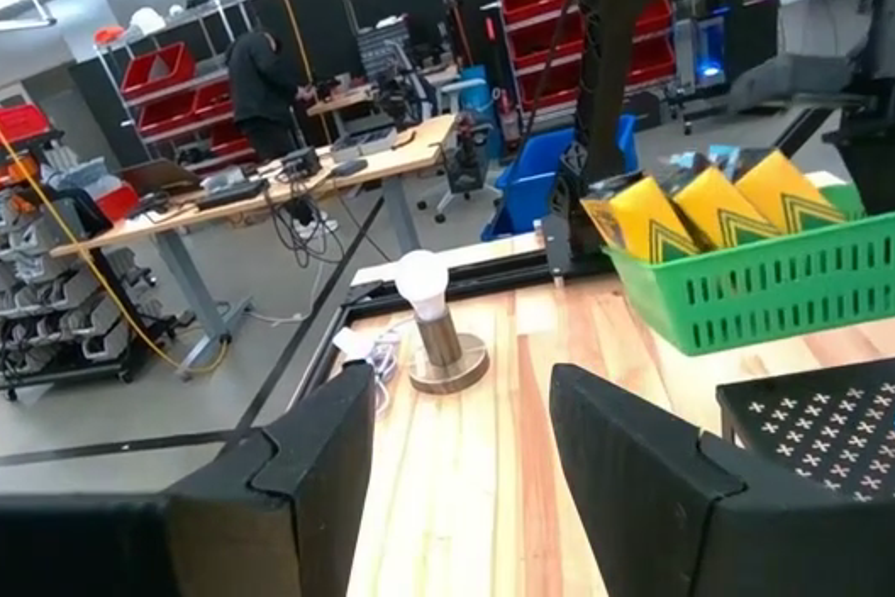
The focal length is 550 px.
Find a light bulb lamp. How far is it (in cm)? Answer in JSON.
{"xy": [451, 362], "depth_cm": 63.7}
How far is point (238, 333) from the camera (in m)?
3.024
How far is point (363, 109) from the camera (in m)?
3.775
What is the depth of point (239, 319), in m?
3.171
